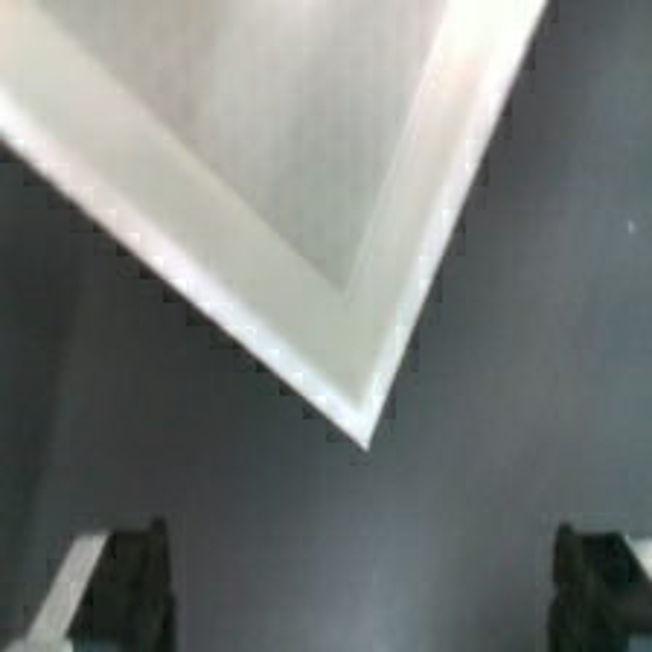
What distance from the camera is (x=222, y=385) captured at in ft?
0.48

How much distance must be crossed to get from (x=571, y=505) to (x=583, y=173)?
6.7 cm

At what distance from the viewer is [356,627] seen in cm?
17.0

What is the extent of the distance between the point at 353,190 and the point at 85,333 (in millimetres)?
84

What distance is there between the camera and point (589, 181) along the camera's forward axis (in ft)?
0.45

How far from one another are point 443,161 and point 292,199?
0.162ft

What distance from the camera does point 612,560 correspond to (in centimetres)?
7.5

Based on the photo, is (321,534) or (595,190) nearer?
(595,190)

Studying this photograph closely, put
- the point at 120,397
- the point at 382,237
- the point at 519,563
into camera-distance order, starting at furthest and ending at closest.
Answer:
1. the point at 519,563
2. the point at 120,397
3. the point at 382,237

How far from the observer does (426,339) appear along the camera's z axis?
0.15m

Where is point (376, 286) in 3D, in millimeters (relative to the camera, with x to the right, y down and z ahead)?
(11, -5, 113)

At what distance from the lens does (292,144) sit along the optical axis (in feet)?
0.41

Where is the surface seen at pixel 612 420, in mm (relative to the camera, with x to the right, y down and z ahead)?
(95, 19, 156)

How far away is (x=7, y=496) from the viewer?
0.492ft

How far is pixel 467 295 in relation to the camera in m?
0.14

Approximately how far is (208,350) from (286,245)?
0.03 metres

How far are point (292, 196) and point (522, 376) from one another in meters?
0.08

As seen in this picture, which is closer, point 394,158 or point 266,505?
point 394,158

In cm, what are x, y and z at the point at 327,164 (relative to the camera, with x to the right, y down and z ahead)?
(-0.1, -2.4, 12.8)

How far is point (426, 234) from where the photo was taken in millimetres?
89

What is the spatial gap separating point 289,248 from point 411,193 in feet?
0.12

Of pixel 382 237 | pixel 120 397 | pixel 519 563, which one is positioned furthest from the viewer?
pixel 519 563

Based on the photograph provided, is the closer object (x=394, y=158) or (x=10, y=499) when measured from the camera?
(x=394, y=158)
